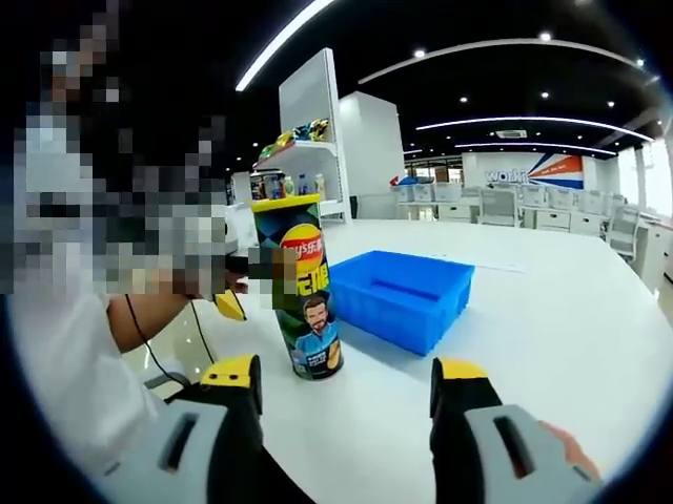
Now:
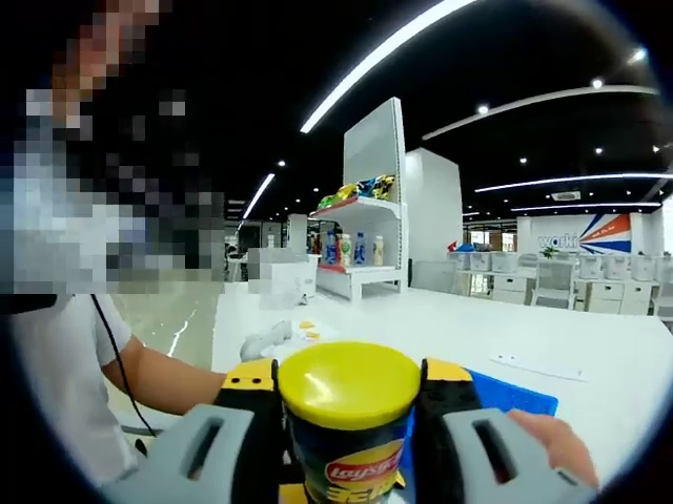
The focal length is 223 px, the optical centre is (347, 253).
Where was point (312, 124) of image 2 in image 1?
[246, 83]
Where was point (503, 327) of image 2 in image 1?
[439, 237]
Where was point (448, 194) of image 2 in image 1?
[387, 133]
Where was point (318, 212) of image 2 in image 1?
[259, 163]
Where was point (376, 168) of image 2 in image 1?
[311, 114]
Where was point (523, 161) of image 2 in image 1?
[463, 100]
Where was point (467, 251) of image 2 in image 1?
[409, 184]
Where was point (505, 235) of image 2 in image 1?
[451, 171]
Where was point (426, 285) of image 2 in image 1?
[371, 216]
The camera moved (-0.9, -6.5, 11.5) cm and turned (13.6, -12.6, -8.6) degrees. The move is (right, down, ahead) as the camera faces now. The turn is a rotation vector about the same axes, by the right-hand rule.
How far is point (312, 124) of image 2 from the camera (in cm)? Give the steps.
Match in image 1: (246, 83)
Lens distortion: too large to triangulate
Depth by eye ~ 235.6 cm
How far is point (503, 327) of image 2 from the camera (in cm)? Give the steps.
Match in image 1: (439, 237)
Lens distortion: too large to triangulate
Depth by eye ~ 59.2 cm
